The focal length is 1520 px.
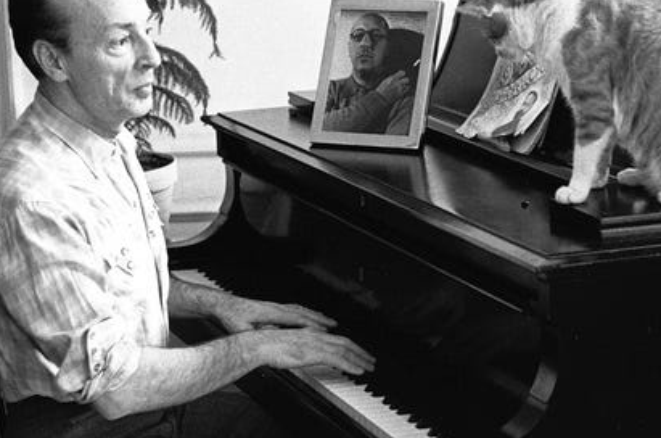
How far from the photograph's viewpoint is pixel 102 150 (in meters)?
2.42

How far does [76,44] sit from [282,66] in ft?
5.11

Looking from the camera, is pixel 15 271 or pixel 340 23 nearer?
pixel 15 271

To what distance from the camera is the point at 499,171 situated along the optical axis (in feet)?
8.06

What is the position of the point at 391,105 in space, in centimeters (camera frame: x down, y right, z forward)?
(-20, 11, 269)

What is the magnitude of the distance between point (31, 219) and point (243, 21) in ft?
5.59

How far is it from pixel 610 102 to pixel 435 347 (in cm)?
46

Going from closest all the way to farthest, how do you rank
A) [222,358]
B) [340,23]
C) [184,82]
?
[222,358] < [340,23] < [184,82]

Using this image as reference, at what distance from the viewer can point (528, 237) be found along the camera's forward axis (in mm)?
2028

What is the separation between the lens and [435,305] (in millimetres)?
2299

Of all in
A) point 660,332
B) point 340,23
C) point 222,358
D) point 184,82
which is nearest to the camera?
point 660,332

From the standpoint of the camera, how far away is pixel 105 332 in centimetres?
223

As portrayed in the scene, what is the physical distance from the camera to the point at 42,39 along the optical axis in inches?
92.9

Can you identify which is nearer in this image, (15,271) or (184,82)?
(15,271)

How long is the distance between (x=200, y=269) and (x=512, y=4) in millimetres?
1045

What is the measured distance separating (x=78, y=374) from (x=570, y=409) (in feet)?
2.41

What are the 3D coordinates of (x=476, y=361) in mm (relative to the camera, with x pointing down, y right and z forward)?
(207, 212, 2199)

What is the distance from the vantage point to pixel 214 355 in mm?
2335

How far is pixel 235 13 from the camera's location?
3859 mm

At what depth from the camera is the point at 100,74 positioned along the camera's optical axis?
237 cm

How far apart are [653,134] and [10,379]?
3.38 ft

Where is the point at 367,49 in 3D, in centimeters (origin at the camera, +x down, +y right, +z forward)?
(-30, 7, 272)

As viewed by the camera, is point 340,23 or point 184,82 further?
point 184,82
